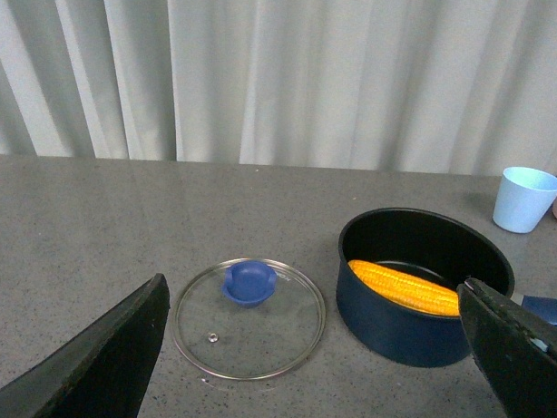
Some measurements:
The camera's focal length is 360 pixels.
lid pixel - x=249, y=320
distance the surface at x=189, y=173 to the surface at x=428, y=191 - 45.4 centimeters.
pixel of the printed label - No printed label visible.
